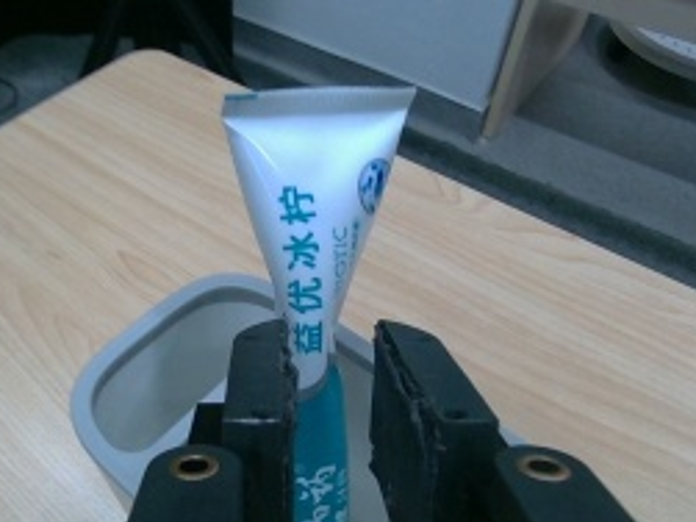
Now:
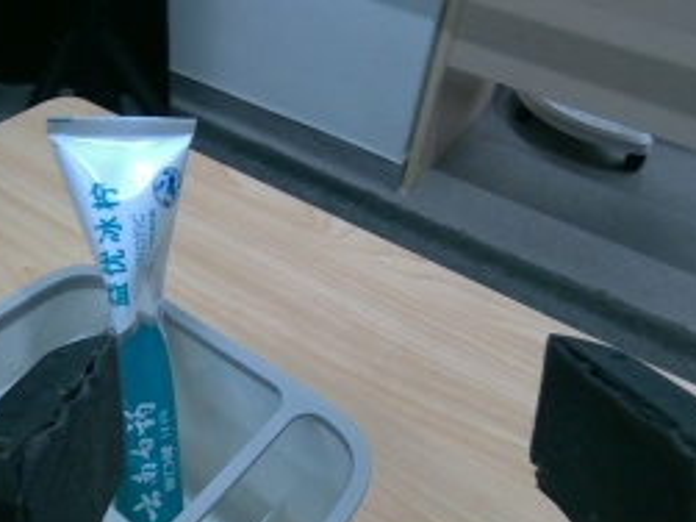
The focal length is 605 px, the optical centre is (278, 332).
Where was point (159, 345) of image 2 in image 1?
[340, 390]
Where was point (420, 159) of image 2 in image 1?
[502, 106]
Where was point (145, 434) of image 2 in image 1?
[321, 502]
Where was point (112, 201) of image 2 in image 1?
[307, 211]
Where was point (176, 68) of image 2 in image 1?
[239, 12]
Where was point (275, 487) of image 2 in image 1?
out of view
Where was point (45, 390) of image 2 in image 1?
on the gripper
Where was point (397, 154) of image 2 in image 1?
[478, 100]
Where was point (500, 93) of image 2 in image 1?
[591, 26]
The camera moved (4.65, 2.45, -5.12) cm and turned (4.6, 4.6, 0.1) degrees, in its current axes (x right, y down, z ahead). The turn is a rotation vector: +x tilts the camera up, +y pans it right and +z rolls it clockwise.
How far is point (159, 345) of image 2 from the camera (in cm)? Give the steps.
Same point in image 1: (340, 390)
Lens distortion: small
Corrected for the turn = (340, 390) rotated by (-4.6, -4.6, -0.1) degrees = (292, 439)
Disparity in x = 292 - 159 = 133 px
Pixels from centre = 292 - 278 = 14 px
Depth = (focal length · move right - pixels from centre · move ahead) / disparity = (605 · 4.65 - 14 · (-5.12)) / 133 = (2813.25 - (-71.68)) / 133 = 2884.93 / 133 = 21.7 cm
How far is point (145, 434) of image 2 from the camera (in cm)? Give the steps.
Same point in image 1: (321, 502)
Lens distortion: small
Corrected for the turn = (321, 502) rotated by (-4.6, -4.6, -0.1) degrees = (273, 555)
Disparity in x = 273 - 145 = 128 px
Pixels from centre = 273 - 278 = -5 px
Depth = (focal length · move right - pixels from centre · move ahead) / disparity = (605 · 4.65 - (-5) · (-5.12)) / 128 = (2813.25 - 25.6) / 128 = 2787.65 / 128 = 21.8 cm
